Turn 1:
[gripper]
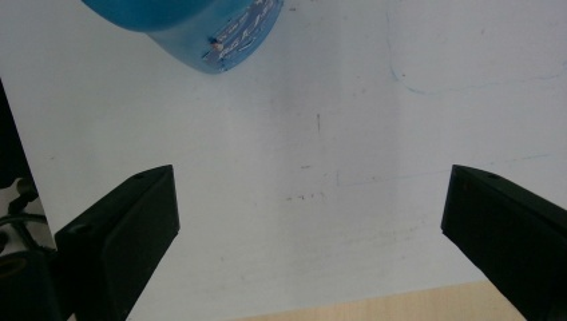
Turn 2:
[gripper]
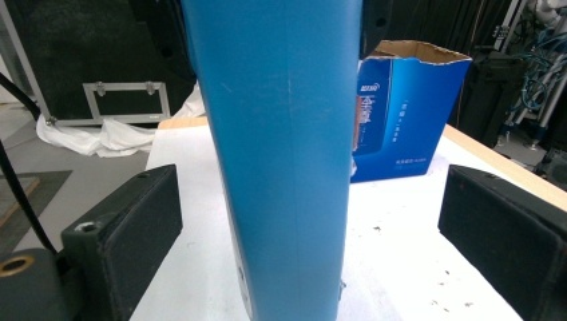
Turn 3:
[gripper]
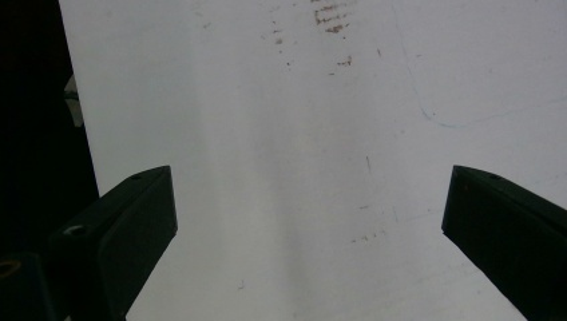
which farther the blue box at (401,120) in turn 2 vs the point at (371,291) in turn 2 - The blue box at (401,120) in turn 2
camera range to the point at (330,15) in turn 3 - 27.4 cm
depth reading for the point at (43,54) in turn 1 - 21.7 cm
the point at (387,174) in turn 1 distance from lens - 26.2 cm
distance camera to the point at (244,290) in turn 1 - 27.9 cm
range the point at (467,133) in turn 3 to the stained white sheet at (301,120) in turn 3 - 16.1 cm
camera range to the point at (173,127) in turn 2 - 51.0 cm
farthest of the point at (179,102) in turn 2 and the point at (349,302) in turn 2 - The point at (179,102) in turn 2
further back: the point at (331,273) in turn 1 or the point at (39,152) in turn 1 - The point at (331,273) in turn 1
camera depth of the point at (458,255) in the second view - 28.7 cm
